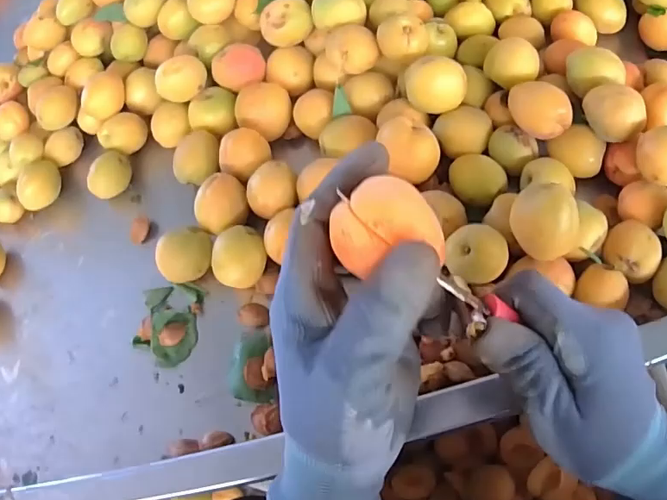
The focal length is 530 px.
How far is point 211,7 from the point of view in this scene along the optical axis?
0.453 metres

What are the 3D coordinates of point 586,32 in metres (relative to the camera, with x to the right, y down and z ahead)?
(0.225, -0.206, 0.419)

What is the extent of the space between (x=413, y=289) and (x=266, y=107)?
307 millimetres

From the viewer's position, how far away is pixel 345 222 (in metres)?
0.207

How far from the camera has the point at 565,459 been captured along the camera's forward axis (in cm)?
20.9

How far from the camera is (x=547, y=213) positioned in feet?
1.024

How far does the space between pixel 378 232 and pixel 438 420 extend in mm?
204

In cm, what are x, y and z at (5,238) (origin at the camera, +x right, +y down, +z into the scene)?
(-38.0, -2.2, 52.9)

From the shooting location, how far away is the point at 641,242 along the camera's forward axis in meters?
0.327

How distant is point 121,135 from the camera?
49.1cm

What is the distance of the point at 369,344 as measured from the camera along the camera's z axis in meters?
0.188

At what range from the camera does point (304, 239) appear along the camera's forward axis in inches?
8.65

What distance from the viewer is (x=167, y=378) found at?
16.01 inches

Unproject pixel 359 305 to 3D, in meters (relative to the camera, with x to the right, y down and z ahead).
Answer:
(0.010, 0.020, 0.194)
